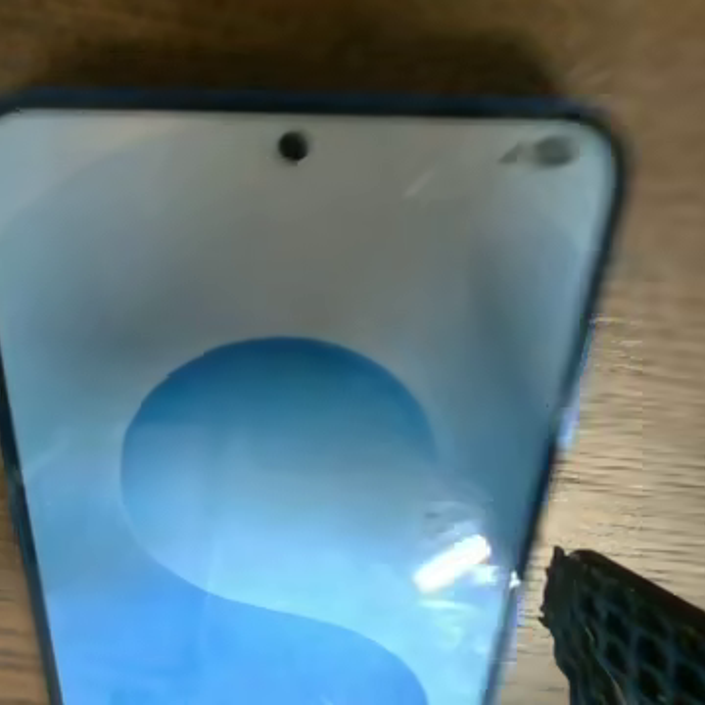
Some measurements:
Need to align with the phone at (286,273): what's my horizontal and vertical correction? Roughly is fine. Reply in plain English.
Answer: Lining the jaws up with the phone at (286,273) requires a translation of 0.00 metres right and 0.05 metres up.
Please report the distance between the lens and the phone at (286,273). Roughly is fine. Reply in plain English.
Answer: Seen from the camera, the phone at (286,273) lies at a depth of 0.08 metres.
